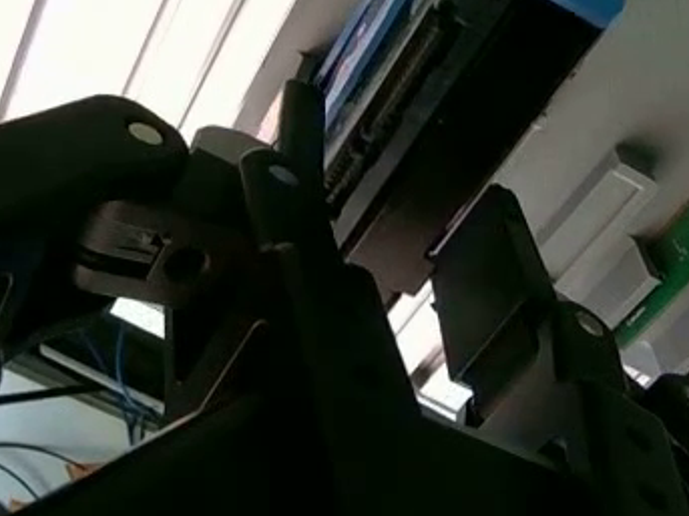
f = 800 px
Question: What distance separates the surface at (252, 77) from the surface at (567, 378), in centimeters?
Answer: 20.2 cm

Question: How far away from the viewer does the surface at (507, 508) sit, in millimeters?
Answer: 81 mm

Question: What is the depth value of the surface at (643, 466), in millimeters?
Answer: 89 mm

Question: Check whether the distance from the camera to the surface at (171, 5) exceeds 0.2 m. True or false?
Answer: True

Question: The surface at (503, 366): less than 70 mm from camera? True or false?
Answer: False

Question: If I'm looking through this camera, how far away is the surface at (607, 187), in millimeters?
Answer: 275 mm

